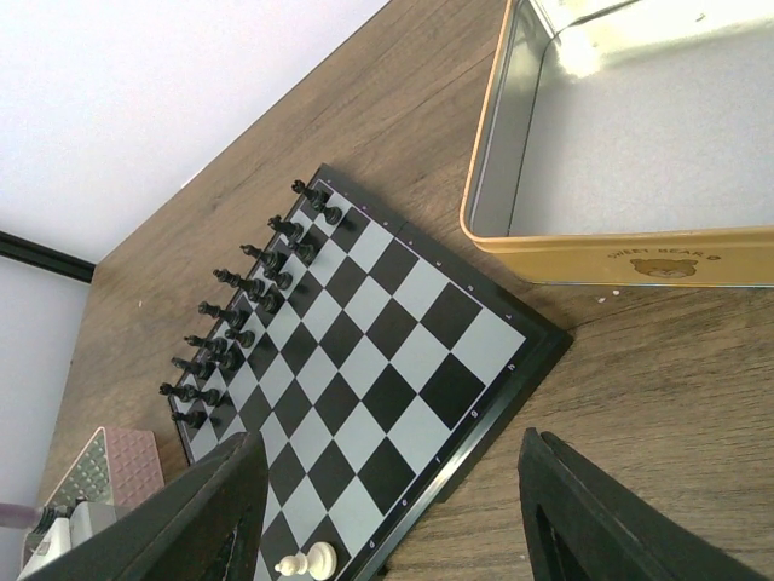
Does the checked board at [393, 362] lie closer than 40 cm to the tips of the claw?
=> Yes
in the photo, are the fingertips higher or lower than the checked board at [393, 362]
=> Lower
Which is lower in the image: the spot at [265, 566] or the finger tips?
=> The spot at [265, 566]
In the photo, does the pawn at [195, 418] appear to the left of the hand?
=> Yes
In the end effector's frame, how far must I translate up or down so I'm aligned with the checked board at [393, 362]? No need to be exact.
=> 9 cm down
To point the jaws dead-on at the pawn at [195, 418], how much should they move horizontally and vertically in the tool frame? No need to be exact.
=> 17 cm left and 20 cm down
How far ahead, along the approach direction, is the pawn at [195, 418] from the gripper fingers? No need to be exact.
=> 25 cm
